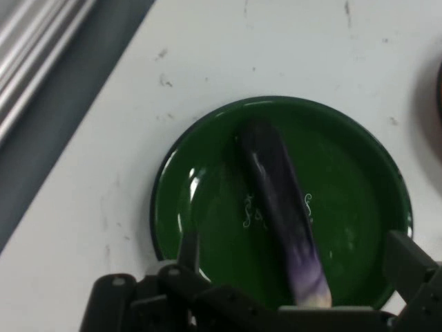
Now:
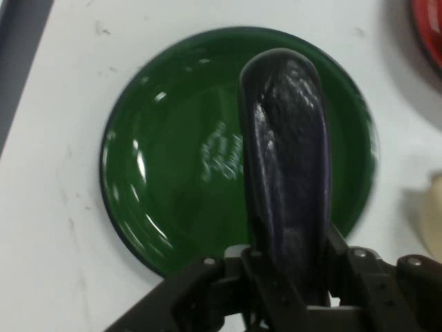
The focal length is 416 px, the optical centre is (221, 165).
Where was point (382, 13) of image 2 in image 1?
[412, 108]
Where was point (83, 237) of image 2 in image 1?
[117, 266]
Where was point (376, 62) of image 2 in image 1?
[406, 147]
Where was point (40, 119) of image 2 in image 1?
[94, 148]
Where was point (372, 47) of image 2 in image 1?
[403, 134]
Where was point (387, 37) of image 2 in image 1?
[416, 128]
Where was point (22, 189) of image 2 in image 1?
[64, 211]
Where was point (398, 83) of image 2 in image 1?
[424, 168]
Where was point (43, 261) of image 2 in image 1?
[72, 285]
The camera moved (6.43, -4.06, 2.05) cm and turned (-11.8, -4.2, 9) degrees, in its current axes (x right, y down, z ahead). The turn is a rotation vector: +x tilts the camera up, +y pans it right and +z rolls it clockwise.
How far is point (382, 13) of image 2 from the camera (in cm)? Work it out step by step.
Same point in image 1: (412, 108)
Lens distortion: small
With the camera's turn undone = (412, 108) rotated by (11.8, 4.2, -9) degrees = (444, -22)
Parallax in x = 444 - 382 = 62 px
Pixels from centre = 444 - 221 = 223 px
Depth = (focal length * move right - pixels from centre * move ahead) / parallax = (416 * 6.43 - 223 * 2.05) / 62 = (2674.88 - 457.15) / 62 = 2217.73 / 62 = 35.8 cm
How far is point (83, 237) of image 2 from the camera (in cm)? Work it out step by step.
Same point in image 1: (117, 266)
Lens distortion: small
With the camera's turn undone = (117, 266) rotated by (11.8, 4.2, -9) degrees = (161, 190)
Parallax in x = 161 - 83 = 78 px
Pixels from centre = 161 - 221 = -60 px
Depth = (focal length * move right - pixels from centre * move ahead) / parallax = (416 * 6.43 - (-60) * 2.05) / 78 = (2674.88 - (-123)) / 78 = 2797.88 / 78 = 35.9 cm
